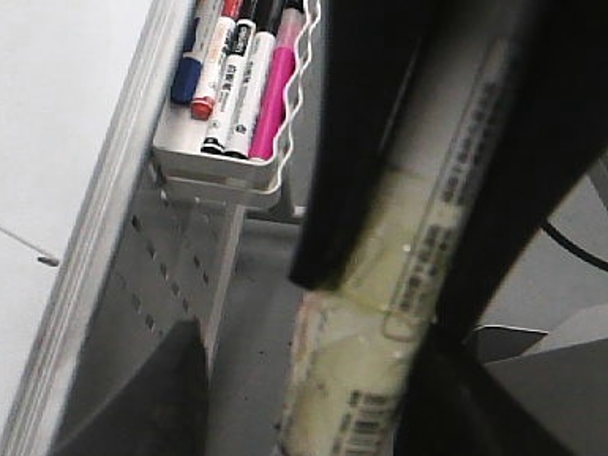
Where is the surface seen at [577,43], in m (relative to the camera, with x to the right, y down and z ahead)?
(0.029, -0.020, 0.081)

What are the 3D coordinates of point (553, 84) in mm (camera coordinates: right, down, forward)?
(27, -16, 84)

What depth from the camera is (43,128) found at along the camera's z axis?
311 millimetres

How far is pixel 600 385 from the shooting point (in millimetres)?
618

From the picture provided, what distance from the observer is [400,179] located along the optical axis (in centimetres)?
9.1

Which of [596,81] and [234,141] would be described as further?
[234,141]

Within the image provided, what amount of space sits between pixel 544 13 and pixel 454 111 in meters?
0.014

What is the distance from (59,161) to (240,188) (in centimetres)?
22.7

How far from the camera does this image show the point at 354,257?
0.317 ft

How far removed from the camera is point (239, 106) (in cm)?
52.8

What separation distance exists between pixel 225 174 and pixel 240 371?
0.752 m

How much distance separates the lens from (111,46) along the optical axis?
34.1 cm

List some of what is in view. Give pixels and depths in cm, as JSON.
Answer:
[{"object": "white tray", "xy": [217, 164], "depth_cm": 50.9}, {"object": "taped marker", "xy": [465, 125], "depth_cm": 8.8}]

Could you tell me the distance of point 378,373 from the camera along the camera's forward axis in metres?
0.101

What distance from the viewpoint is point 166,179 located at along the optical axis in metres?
0.538

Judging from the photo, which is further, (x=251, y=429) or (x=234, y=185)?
(x=251, y=429)

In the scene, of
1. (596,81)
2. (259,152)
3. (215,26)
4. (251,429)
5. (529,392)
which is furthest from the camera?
(251,429)
